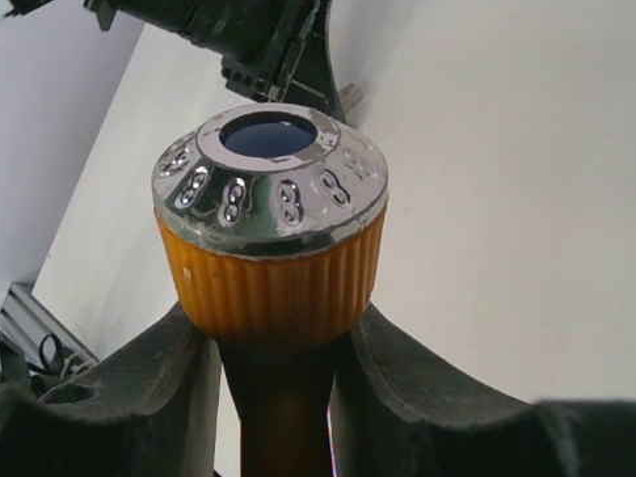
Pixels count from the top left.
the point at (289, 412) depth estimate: 107 mm
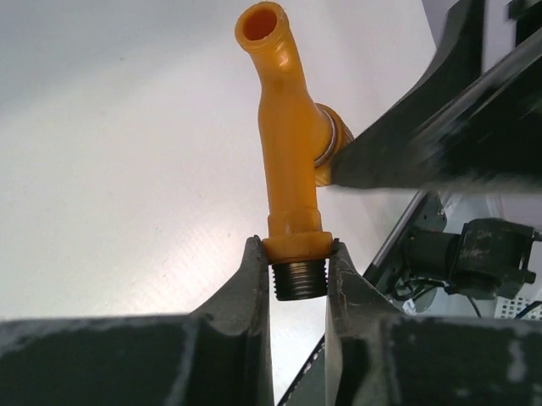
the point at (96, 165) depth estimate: 248 mm
